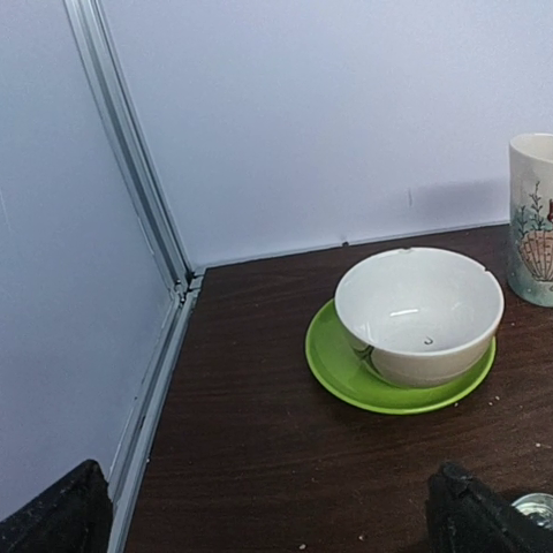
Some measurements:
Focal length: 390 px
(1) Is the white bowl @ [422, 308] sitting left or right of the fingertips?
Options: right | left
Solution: right
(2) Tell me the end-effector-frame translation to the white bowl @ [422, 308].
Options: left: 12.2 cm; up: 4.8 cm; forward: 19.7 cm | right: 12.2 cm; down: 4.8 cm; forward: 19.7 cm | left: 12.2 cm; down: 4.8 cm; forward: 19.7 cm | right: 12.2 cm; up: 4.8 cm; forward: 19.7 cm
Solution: right: 12.2 cm; down: 4.8 cm; forward: 19.7 cm
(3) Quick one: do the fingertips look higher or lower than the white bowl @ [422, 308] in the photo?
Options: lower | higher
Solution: lower
